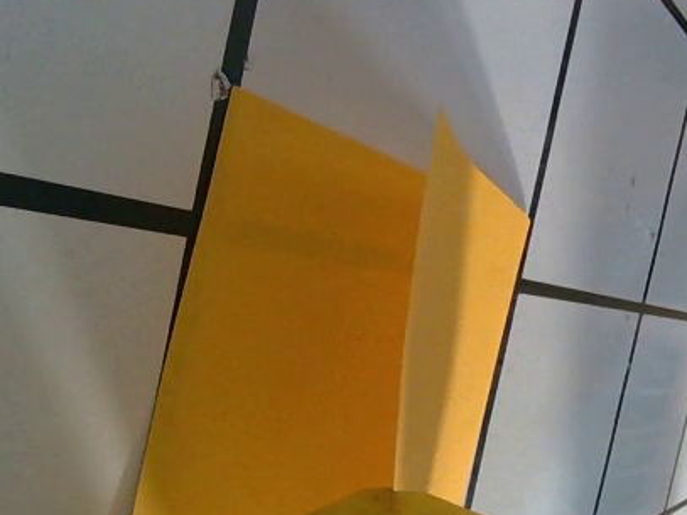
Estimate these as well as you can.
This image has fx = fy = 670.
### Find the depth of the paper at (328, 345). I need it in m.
0.125m

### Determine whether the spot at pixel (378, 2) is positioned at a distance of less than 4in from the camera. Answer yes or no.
no

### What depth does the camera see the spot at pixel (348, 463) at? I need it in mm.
135mm

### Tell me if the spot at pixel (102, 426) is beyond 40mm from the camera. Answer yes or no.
yes

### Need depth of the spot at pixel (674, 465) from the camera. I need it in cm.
31.9cm

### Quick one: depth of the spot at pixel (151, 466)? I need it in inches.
4.1in

